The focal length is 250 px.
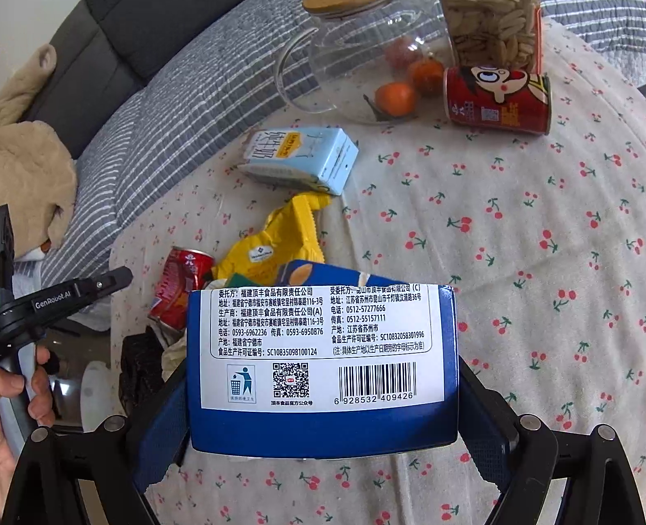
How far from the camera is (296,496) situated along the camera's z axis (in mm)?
177

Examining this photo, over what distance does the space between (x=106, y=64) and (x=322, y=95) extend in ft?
2.554

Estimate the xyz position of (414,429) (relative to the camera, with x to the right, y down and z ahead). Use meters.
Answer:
(0.030, 0.054, 0.083)

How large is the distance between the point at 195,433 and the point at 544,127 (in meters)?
0.274

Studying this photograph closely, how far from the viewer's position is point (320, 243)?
241 millimetres

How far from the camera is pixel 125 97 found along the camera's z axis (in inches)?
25.50

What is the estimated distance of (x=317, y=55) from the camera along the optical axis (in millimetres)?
216

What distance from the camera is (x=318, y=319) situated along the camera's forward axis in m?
0.094

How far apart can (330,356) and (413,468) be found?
0.422 ft

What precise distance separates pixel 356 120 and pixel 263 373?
24.8 cm

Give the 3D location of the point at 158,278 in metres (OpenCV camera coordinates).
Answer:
(-0.208, 0.019, 0.338)

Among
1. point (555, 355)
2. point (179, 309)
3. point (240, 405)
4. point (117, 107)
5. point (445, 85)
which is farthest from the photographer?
point (117, 107)

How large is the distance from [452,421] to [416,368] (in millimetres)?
24

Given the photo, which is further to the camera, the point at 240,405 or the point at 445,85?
the point at 445,85

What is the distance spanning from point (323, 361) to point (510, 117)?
21.2 cm

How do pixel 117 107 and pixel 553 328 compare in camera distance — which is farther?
pixel 117 107

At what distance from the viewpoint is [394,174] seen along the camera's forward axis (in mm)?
230

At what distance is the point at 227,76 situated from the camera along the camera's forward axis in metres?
0.333

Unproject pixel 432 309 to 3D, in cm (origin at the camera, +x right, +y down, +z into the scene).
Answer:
(3.7, 1.6, 9.4)

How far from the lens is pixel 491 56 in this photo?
0.176m

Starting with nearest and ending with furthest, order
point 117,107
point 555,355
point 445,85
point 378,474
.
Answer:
point 555,355, point 378,474, point 445,85, point 117,107

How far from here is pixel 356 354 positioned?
0.296 feet
